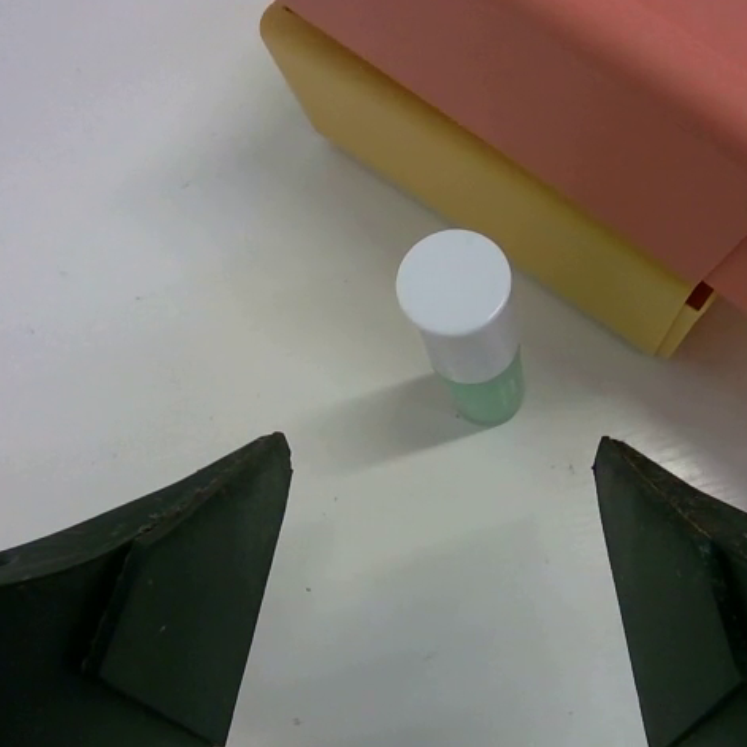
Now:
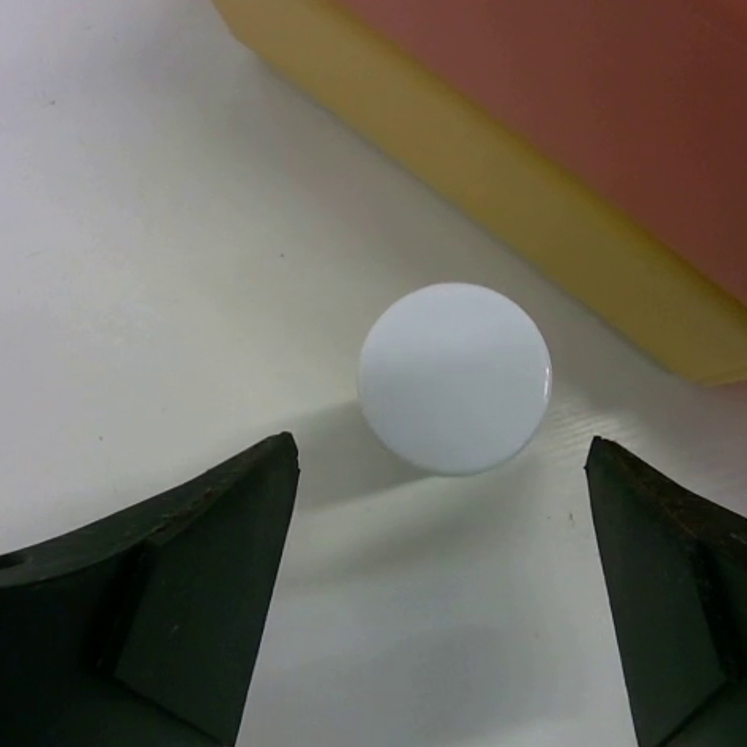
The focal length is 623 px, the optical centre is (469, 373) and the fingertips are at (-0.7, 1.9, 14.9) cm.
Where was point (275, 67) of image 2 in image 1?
[340, 147]
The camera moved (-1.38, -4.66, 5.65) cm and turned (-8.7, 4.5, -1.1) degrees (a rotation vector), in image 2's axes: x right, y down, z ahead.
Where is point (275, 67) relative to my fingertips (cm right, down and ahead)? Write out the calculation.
In image 1: (340, 147)
Lens distortion: small
Corrected for the turn = (340, 147) rotated by (8.7, -4.5, 1.1) degrees = (282, 23)
Disparity in y = 23 - 67 = -44 px
Pixels from centre = 23 - 373 = -350 px
Depth = (focal length × move down - pixels from centre × move ahead) / disparity = (623 × (-4.66) - (-350) × 5.65) / (-44) = (-2903.18 - (-1977.5)) / (-44) = -925.68 / (-44) = 21.0 cm
Right of the camera ≈ -6.6 cm
Down from the camera ≈ -10.4 cm
Offset = (right, down, depth) - fingertips = (-6.6, -10.4, 21.0) - (-0.7, 1.9, 14.9) = (-5.9, -12.3, 6.1) cm
Between the fingers? no
